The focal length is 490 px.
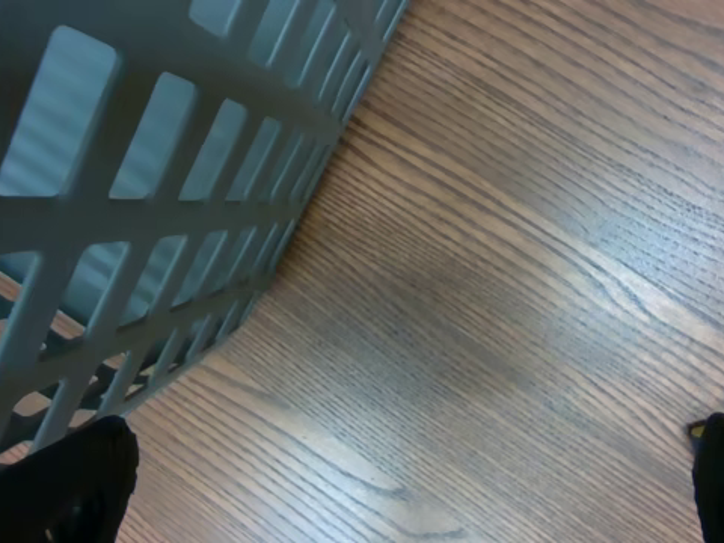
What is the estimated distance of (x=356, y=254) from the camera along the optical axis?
26.0 cm

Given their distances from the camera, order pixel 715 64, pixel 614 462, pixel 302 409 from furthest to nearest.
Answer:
pixel 302 409 → pixel 614 462 → pixel 715 64

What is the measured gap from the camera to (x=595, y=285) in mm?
230

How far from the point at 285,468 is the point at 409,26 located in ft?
0.810

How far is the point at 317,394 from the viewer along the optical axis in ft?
0.895

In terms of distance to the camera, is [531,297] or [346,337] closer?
[531,297]

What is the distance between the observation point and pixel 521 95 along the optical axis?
23.2 cm

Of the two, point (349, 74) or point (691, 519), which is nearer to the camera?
point (349, 74)

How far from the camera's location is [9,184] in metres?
0.287

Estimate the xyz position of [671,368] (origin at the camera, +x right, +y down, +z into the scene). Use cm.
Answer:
(15.0, 4.7, 22.4)

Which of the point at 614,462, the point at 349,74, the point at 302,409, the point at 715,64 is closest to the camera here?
the point at 349,74

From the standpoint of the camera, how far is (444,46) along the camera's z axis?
9.41 inches

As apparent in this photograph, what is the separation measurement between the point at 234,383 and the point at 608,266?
0.211m

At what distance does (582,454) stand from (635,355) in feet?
0.188

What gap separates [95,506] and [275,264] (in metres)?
0.164

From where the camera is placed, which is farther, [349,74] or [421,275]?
[421,275]

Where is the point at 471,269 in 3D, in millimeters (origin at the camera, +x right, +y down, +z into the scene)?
(56, -1, 245)

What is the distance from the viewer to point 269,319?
0.905 feet

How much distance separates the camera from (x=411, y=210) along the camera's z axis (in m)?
0.250

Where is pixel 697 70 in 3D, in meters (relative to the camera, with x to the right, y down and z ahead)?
(0.153, -0.092, 0.211)

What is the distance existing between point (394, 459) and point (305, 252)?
12.2cm

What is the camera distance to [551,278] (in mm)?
235

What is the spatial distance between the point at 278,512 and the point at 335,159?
0.203m
